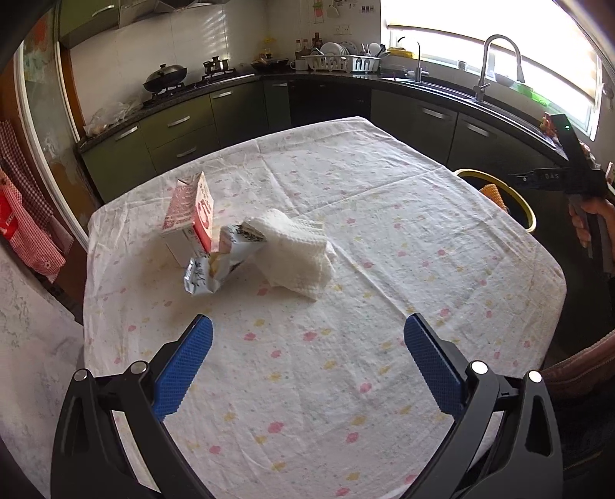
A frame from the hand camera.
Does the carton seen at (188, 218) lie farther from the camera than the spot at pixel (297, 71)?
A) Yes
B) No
B
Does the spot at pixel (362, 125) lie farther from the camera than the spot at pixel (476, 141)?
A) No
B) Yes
A
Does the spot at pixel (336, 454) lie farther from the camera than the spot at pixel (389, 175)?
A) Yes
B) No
B
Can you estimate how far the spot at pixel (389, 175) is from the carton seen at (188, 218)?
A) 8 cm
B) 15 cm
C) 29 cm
C
